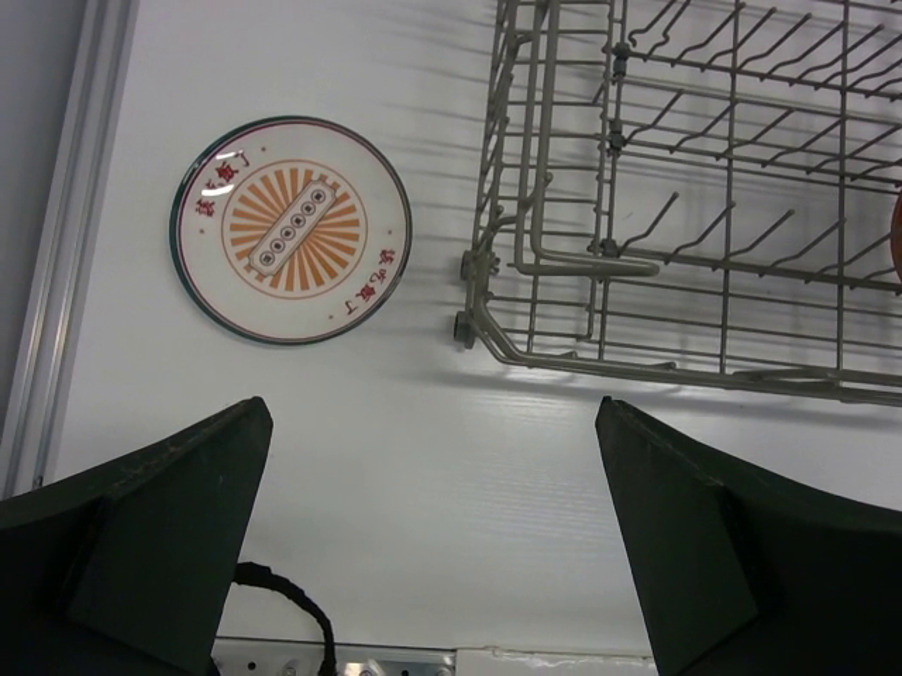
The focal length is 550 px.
How far is it, along the gripper's heading, from the fingertips to the sunburst plate seen at column 292, row 231? Use inches.
about 11.5 inches
